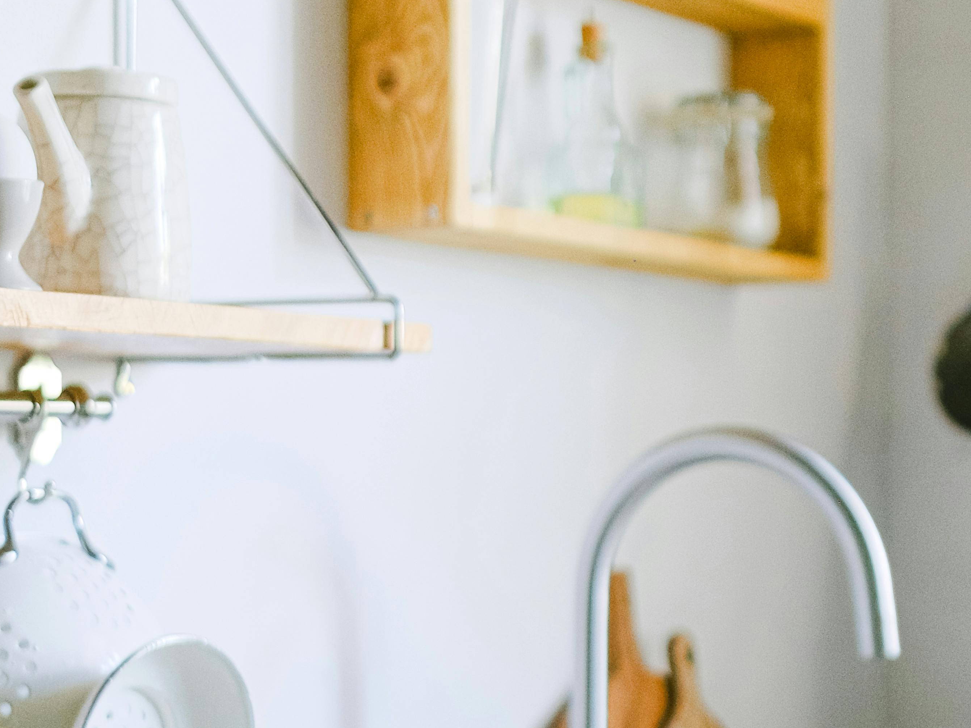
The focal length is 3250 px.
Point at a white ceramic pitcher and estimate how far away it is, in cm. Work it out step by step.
Position in the image: (107, 185)
Edge pixels: (89, 72), (127, 295)
Apparent span = sqrt((127 - 89)^2 + (295 - 72)^2) = 226 px
Physical span: about 13.1 cm
Depth = focal length * physical span / apparent span = 3250 * 13.1 / 226 = 188.4 cm
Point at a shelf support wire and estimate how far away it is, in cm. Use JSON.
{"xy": [127, 58], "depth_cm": 200.4}
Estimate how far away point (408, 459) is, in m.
2.270
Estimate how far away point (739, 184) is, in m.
2.435
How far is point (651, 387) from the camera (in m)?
2.537
